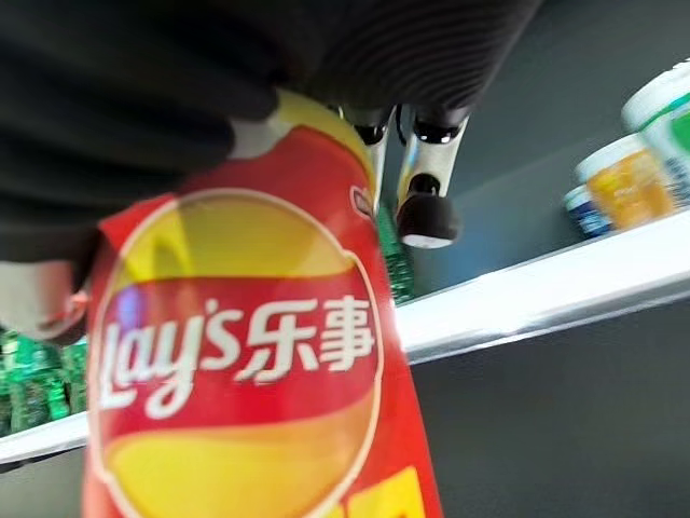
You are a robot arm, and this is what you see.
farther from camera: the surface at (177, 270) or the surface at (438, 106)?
the surface at (438, 106)
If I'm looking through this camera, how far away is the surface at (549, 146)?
42.9 cm
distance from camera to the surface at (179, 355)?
5.8 cm
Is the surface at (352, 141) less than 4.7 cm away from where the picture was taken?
no
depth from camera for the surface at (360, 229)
7.4 cm
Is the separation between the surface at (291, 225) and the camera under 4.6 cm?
no
